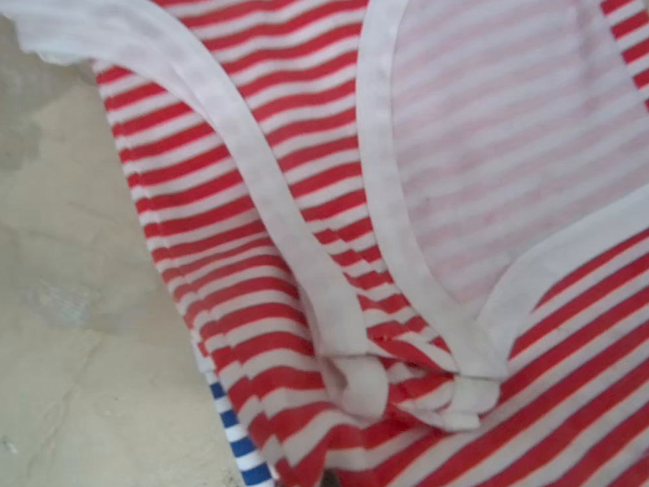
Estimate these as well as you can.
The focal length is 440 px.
The spot at pixel (338, 375) sits 137 millimeters from the camera.
The distance between the camera and the spot at pixel (569, 70) comes out to 167 millimeters.
Seen from the camera, the spot at pixel (410, 236) lies at a depth of 154 millimeters.
The range from the camera to the spot at pixel (321, 131) is 156 millimeters.
